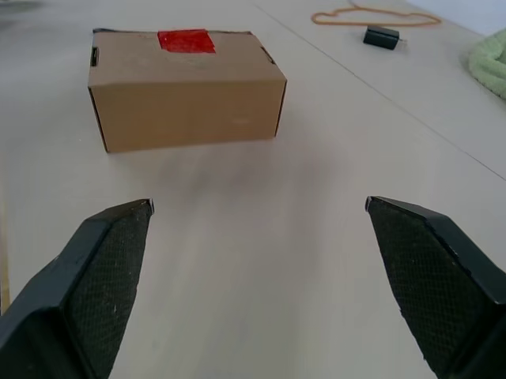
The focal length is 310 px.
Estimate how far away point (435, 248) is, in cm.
6.8
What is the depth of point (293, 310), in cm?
18.1
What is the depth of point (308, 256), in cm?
20.6
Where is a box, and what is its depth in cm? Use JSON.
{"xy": [186, 86], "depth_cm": 23.4}
